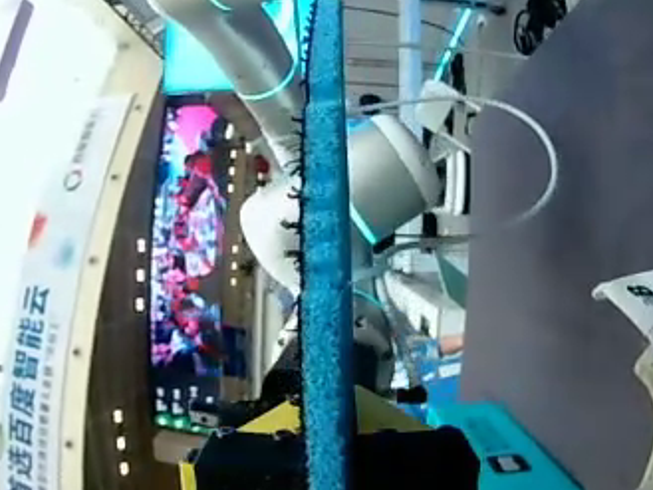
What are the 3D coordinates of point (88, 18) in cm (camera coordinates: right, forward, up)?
(-322.8, 436.9, 298.7)

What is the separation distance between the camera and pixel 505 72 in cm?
269.8

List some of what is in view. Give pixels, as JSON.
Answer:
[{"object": "insole", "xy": [324, 241]}]

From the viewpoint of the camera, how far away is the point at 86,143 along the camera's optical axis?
5111mm

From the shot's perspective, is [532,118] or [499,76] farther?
[499,76]

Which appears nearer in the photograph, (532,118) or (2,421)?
(532,118)

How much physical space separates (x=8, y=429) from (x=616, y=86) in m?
7.076

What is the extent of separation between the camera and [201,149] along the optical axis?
6384 millimetres

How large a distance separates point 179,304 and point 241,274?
1.121m

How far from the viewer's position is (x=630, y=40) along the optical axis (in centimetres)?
33.7

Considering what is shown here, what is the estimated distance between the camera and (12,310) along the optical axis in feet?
15.448

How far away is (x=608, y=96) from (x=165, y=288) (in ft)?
21.876

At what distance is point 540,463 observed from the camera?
476 millimetres

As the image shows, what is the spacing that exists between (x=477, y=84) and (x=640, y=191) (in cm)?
341.0

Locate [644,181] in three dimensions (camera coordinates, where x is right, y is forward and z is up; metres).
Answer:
(0.332, 0.345, 0.063)

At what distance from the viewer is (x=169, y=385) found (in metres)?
6.436

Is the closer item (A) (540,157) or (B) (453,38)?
(A) (540,157)

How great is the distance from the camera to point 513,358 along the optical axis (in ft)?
2.270
